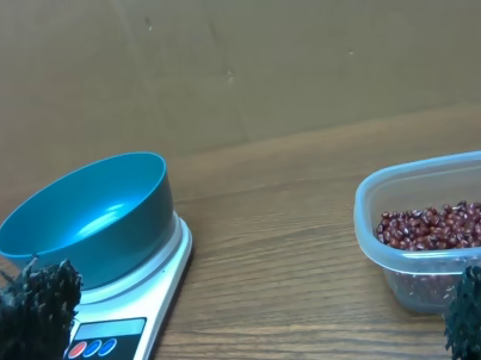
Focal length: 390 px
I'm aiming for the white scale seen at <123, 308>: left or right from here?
Going by the photo, left.
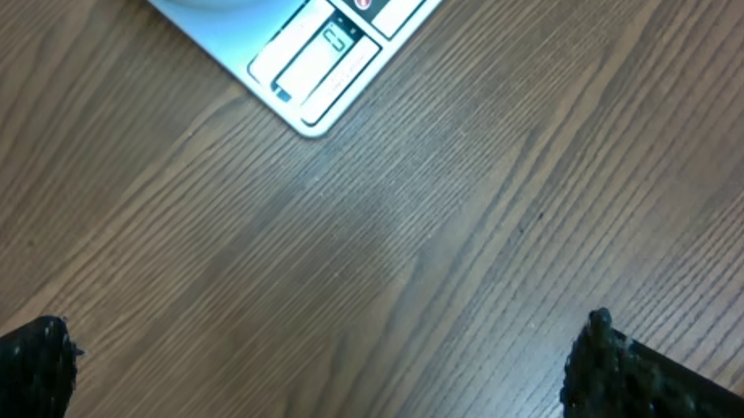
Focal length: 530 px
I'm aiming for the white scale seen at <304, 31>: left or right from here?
Going by the photo, left.
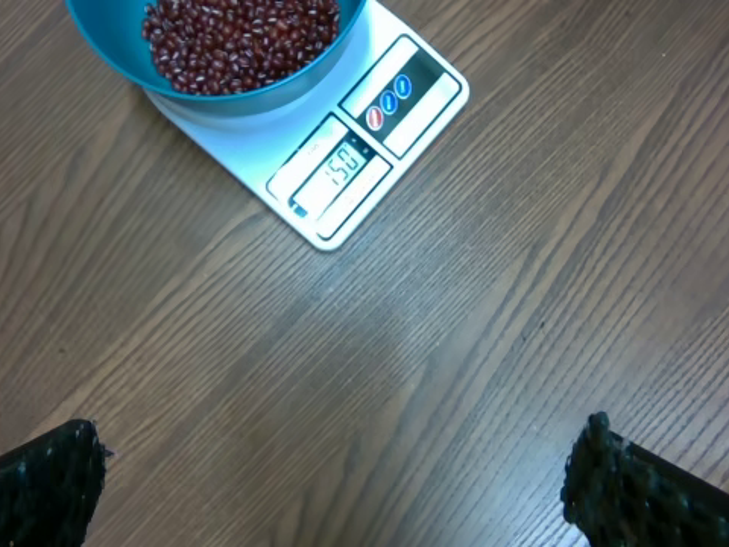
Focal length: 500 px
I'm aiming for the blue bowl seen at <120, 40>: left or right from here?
Going by the photo, left.
